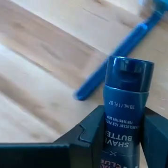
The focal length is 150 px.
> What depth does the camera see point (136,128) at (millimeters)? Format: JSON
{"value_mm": 79}
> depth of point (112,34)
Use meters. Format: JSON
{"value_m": 0.134}
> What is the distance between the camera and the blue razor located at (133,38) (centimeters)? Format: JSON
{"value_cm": 12.7}
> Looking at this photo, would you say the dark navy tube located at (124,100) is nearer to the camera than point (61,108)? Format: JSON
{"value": true}
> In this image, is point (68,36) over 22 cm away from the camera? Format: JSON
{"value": false}
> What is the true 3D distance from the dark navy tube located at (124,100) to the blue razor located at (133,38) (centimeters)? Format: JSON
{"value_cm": 7.4}
